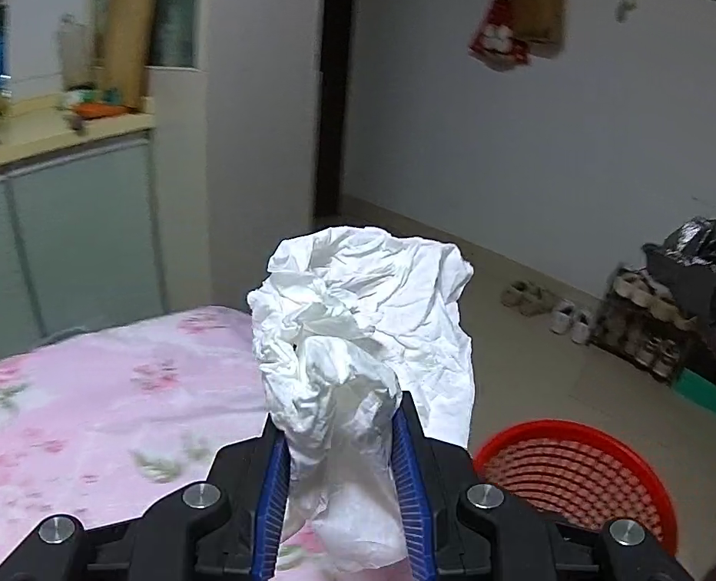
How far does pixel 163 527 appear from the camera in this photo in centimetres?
6.5

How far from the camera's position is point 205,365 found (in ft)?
1.392

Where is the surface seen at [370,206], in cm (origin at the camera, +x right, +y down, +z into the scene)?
(7.1, -46.0, 255.6)

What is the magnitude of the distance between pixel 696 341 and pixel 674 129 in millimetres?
782

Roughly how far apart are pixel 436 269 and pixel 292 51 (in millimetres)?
990

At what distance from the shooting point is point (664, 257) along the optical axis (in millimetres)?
172

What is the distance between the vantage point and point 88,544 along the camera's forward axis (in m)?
0.061

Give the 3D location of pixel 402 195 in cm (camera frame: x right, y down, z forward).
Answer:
(23.3, -48.8, 239.5)

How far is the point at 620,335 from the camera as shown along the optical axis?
1.611m

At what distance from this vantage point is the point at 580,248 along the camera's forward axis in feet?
6.051

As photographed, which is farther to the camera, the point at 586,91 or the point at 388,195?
the point at 388,195

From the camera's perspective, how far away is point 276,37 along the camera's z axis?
0.918 meters

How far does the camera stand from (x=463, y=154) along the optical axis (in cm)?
206.8

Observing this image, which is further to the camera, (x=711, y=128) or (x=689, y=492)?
(x=711, y=128)

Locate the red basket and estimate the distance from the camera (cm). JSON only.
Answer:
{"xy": [577, 478], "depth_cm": 42.1}

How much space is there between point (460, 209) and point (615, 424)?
1.240m

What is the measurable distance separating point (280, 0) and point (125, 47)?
43.0 cm

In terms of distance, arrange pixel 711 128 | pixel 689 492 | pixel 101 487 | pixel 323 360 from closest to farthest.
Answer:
pixel 323 360 < pixel 101 487 < pixel 689 492 < pixel 711 128
